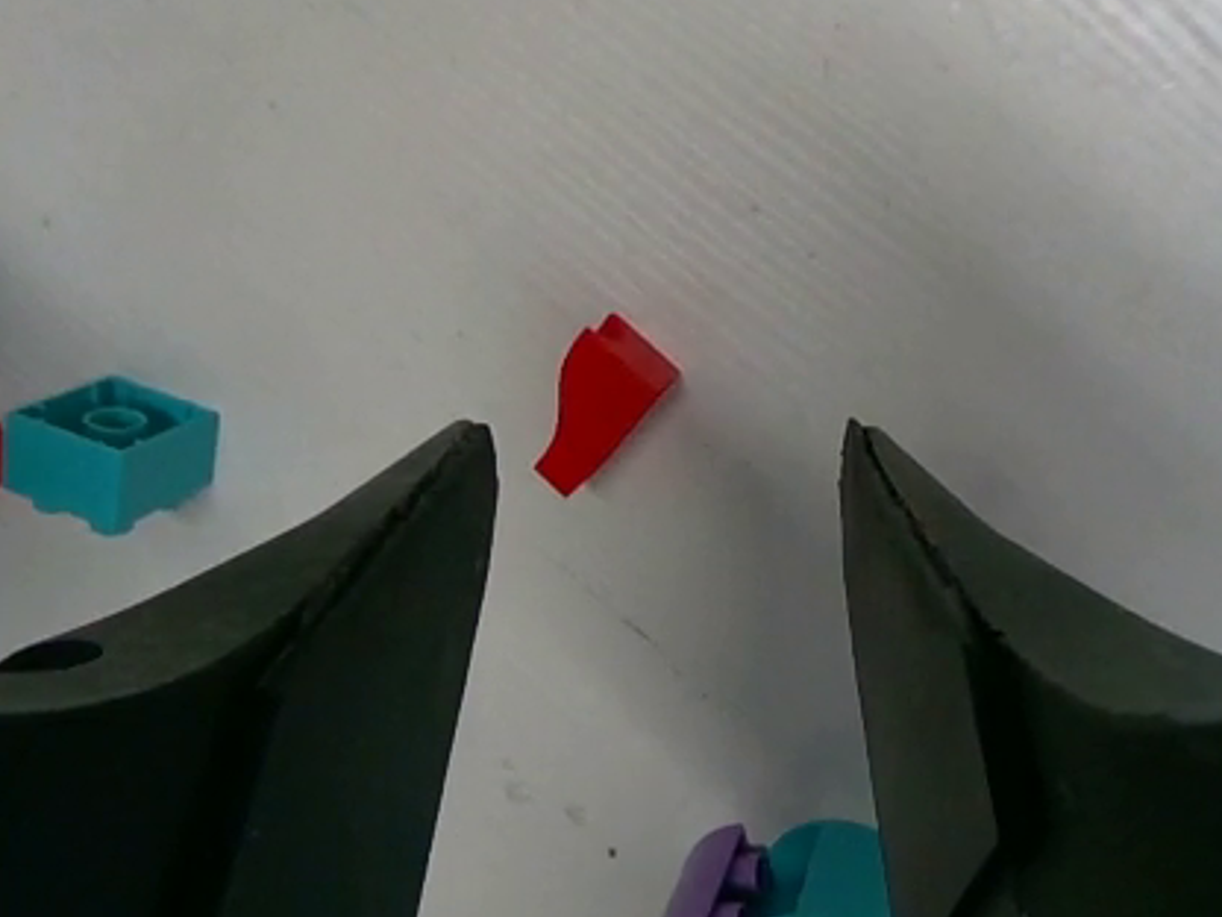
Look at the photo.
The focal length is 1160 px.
### If the image were flipped only top to bottom, which side of the small red lego seen at (612, 377) would the teal plastic brick seen at (110, 451) be on, left or right?
Left

### Is the teal plastic brick seen at (110, 451) closer to the image's right edge than to its left edge?
No

